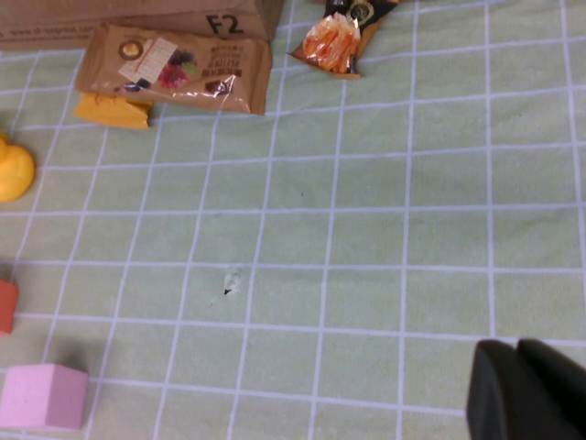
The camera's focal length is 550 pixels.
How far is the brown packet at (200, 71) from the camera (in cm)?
42.9
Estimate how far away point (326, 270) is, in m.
0.346
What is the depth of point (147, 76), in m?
0.413
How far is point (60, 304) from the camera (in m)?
0.393
